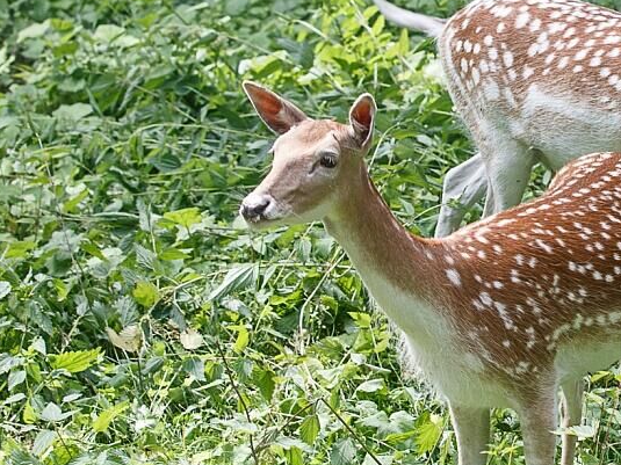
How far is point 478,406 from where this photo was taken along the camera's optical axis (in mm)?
4826

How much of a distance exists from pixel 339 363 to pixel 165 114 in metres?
2.50

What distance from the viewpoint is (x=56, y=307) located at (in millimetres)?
6791

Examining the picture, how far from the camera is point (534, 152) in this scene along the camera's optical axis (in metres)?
6.93

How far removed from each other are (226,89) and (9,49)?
6.74 ft

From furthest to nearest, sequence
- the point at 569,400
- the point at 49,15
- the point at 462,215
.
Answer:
the point at 49,15 > the point at 462,215 > the point at 569,400

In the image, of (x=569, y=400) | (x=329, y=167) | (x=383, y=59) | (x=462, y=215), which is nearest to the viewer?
(x=329, y=167)

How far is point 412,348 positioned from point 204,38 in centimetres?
437

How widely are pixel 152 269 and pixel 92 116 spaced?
2239 millimetres

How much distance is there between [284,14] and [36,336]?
374 cm

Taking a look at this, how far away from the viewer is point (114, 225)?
25.0ft

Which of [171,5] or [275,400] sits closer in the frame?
[275,400]

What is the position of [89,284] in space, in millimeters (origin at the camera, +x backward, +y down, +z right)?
(-6841, 205, -862)

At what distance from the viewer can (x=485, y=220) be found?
5.31 m

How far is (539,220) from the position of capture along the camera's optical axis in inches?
204

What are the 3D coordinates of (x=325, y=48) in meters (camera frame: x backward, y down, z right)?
(-8.76, -0.93, 0.08)

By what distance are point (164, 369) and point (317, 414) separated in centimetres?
105

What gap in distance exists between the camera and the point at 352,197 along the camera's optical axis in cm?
454

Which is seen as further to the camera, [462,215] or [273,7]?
[273,7]

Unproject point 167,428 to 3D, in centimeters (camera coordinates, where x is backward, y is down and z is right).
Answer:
(-589, 66, -48)

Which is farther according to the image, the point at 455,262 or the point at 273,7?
the point at 273,7

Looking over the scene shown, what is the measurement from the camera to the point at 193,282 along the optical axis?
673cm

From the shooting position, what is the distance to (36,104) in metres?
8.97
